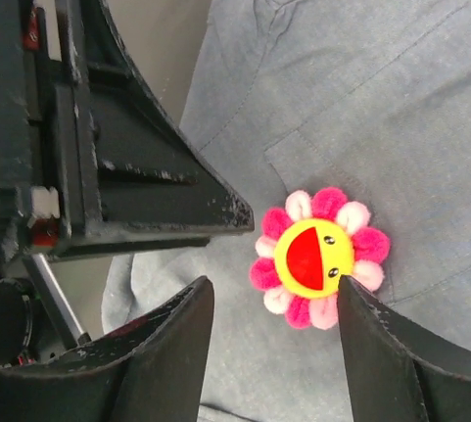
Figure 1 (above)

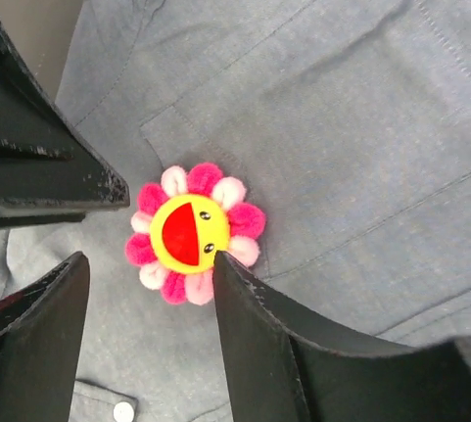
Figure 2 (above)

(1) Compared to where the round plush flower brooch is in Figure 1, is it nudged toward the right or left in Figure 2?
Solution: left
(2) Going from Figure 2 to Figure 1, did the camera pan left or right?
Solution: left
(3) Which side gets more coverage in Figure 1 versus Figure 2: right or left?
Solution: left
